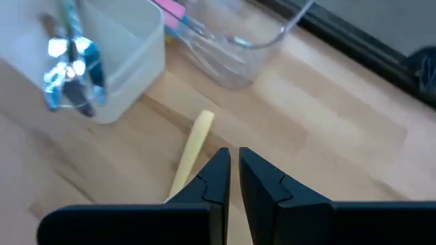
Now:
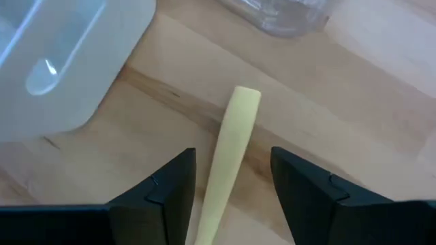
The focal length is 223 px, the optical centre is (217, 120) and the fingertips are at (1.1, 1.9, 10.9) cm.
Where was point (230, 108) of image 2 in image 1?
[197, 120]
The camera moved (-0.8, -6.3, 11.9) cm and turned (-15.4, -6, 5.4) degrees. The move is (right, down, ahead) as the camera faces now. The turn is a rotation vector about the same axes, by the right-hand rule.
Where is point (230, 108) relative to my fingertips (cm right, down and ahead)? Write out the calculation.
In image 1: (197, 120)
Lens distortion: small
Corrected for the turn = (197, 120) rotated by (15.4, 6, -5.4) degrees = (217, 60)
Disparity in y = 60 - 108 = -48 px
Pixels from centre = 60 - 120 = -60 px
Depth = (focal length * move down - pixels from centre * move ahead) / disparity = (223 * (-6.3) - (-60) * 11.9) / (-48) = (-1404.9 - (-714)) / (-48) = -690.9 / (-48) = 14.4 cm
Right of the camera = (x - centre x) * depth / focal length = (230 - 217) * 14.4 / 223 = 0.8 cm
Down from the camera = (y - centre y) * depth / focal length = (108 - 120) * 14.4 / 223 = -0.8 cm
From the fingertips = (right, down, depth) - fingertips = (0.8, -0.8, 14.4) - (1.1, 1.9, 10.9) = (-0.3, -2.7, 3.5) cm
If I closed now, would that point be between the fingertips? no
